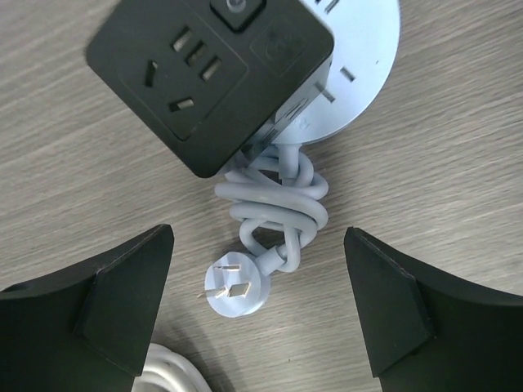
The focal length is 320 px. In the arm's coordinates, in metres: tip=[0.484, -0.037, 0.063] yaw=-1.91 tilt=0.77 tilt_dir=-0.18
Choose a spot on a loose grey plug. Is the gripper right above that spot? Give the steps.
Loose grey plug: pixel (235, 288)
Going straight down, the gripper lands at: (261, 226)
Offset right in the picture ≈ -0.015 m
Offset up in the picture ≈ -0.035 m
Picture right, in the arm's axes = (cos(yaw), sin(yaw)) = (cos(-1.91), sin(-1.91)) = (-0.333, -0.943)
Picture up, in the arm's axes = (-sin(yaw), cos(yaw)) = (0.943, -0.333)
Move = offset right · picture right + offset up · picture up = -0.015 · (-0.333, -0.943) + (-0.035) · (0.943, -0.333) = (-0.028, 0.026) m
Target = tip + move = (0.484, -0.037) + (-0.028, 0.026) = (0.456, -0.011) m
Distance to move = √((-0.028)² + 0.026²) = 0.038 m
Lined up (within 0.02 m)? 0.038 ≥ 0.02, so no
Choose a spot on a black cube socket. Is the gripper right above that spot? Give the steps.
Black cube socket: pixel (212, 74)
Going straight down, the gripper lands at: (261, 226)
Offset right in the picture ≈ -0.005 m
Offset up in the picture ≈ 0.060 m
Picture right, in the arm's axes = (cos(yaw), sin(yaw)) = (cos(-1.91), sin(-1.91)) = (-0.333, -0.943)
Picture up, in the arm's axes = (-sin(yaw), cos(yaw)) = (0.943, -0.333)
Move = offset right · picture right + offset up · picture up = -0.005 · (-0.333, -0.943) + 0.060 · (0.943, -0.333) = (0.058, -0.015) m
Target = tip + move = (0.484, -0.037) + (0.058, -0.015) = (0.542, -0.052) m
Distance to move = √(0.058² + (-0.015)²) = 0.060 m
Lined up (within 0.02 m)? 0.060 ≥ 0.02, so no
